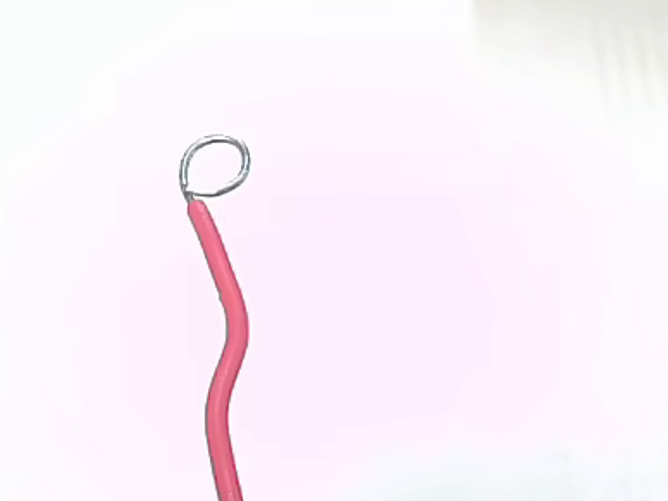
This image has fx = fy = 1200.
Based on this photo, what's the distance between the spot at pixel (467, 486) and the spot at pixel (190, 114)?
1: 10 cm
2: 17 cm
1: 10 cm
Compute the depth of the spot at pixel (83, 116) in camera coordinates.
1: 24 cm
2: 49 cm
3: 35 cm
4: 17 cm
1: 24 cm
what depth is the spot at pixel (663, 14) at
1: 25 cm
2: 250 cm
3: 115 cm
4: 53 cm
1: 25 cm
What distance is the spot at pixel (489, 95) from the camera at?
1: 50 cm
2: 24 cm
2: 24 cm
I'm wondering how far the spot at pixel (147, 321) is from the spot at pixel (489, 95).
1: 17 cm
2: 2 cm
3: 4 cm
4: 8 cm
4: 8 cm
